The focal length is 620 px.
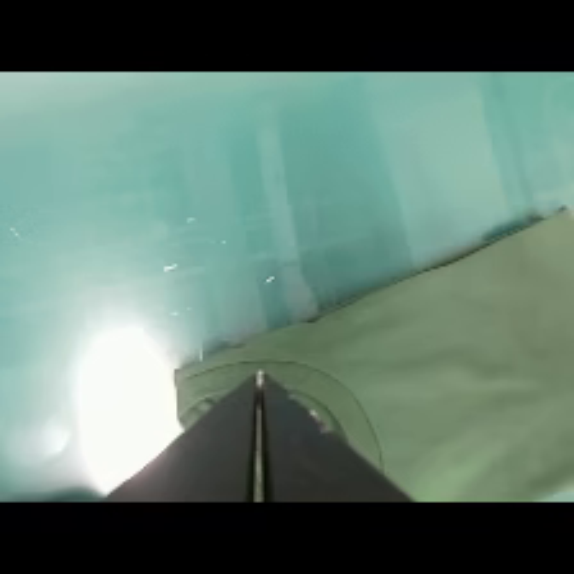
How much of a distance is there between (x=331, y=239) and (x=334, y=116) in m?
0.10

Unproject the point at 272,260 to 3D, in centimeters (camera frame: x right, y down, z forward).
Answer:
(0.4, -2.9, 49.3)

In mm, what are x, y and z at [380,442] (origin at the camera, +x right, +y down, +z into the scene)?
(85, 110, 464)

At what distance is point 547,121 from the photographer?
0.52 metres

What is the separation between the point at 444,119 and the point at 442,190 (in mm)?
63

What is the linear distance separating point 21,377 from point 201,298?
5.88 inches

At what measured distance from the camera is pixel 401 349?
1.571 feet

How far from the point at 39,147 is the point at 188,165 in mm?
120

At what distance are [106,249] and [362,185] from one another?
0.698 ft

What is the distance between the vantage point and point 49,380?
47.2 centimetres

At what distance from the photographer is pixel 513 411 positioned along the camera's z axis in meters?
0.47

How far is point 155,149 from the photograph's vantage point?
19.74 inches

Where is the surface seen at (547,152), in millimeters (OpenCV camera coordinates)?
(231, -120, 509)

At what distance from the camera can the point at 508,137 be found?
51.3cm

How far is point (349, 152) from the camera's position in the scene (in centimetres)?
50.6

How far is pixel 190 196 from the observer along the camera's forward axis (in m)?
0.50

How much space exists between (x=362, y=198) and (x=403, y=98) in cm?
9.5

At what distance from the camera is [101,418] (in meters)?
0.47
